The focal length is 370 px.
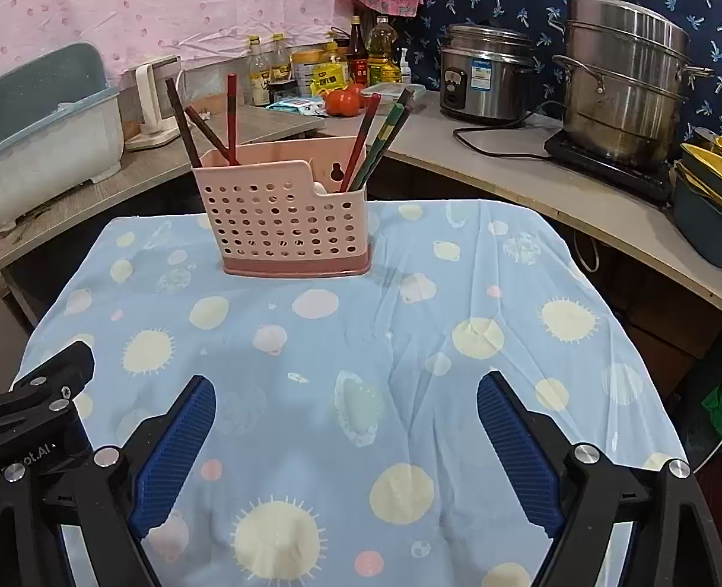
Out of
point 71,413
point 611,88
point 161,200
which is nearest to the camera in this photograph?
point 71,413

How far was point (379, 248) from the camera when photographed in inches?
18.33

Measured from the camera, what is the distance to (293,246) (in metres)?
0.41

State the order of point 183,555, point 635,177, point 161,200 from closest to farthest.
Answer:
point 183,555 → point 635,177 → point 161,200

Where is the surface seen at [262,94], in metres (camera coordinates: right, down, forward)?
(-0.298, -0.608, 0.979)

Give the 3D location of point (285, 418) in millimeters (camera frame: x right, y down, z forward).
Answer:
(-63, 104, 291)

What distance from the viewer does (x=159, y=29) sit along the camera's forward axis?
68.8cm

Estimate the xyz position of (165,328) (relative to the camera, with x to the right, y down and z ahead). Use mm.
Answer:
(-220, 41, 373)

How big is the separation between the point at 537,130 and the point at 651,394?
2.656 feet

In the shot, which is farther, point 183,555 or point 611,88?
point 611,88

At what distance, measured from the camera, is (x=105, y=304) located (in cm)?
40.1

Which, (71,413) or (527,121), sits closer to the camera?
(71,413)

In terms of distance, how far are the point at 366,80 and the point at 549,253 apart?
911mm

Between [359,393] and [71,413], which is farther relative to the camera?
[359,393]

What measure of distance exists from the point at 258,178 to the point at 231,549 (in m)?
0.33

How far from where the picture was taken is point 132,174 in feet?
2.01

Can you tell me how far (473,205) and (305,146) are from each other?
0.27 metres

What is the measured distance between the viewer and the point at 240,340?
1.174 feet

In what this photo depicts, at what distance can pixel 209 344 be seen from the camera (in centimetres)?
35.5

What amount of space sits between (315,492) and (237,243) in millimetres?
295

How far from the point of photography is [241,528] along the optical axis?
0.22m

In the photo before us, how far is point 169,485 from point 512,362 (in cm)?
30.6

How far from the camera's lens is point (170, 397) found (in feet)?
1.00
